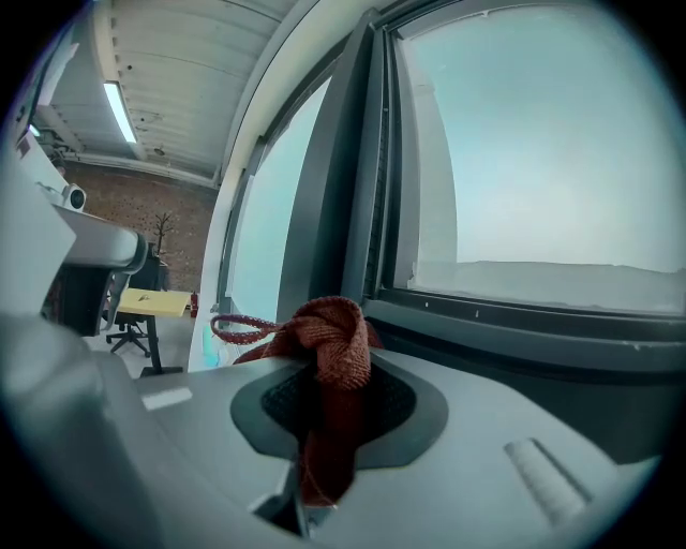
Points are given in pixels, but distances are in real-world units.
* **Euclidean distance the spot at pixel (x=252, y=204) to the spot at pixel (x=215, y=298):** 178 cm
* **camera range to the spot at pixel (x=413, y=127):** 19 cm
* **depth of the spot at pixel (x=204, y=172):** 227 cm
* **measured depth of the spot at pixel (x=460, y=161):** 16 cm
